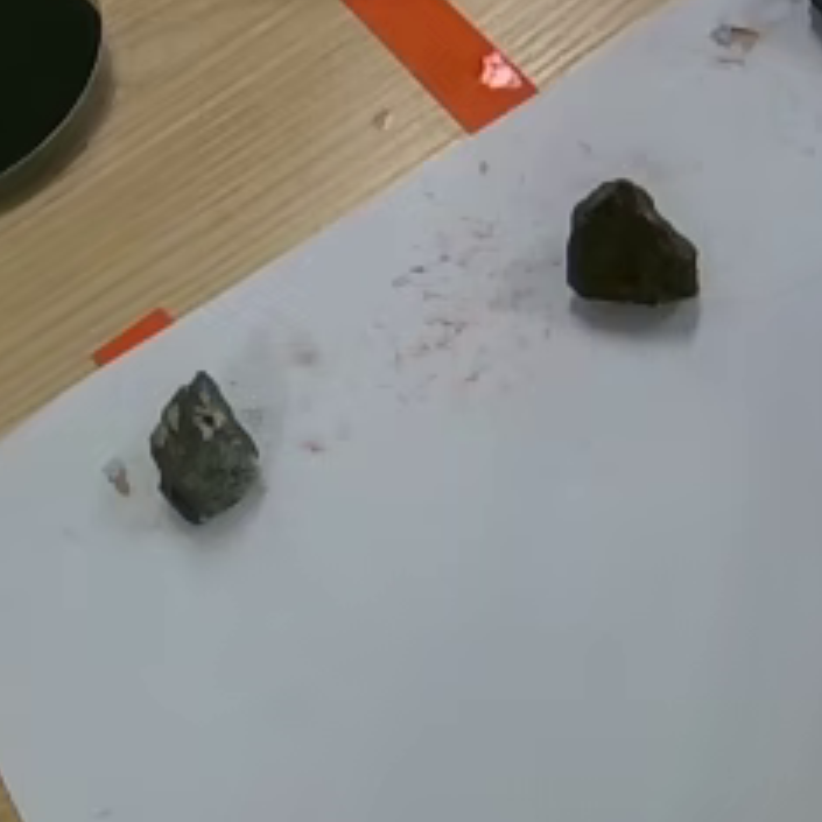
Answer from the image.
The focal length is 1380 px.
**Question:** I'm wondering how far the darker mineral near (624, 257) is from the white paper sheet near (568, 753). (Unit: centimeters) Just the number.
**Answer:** 9.8

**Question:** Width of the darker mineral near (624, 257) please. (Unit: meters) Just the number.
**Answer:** 0.024

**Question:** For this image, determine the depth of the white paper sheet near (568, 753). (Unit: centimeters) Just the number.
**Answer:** 25.0

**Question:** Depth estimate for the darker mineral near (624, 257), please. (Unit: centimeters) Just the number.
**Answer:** 27.9

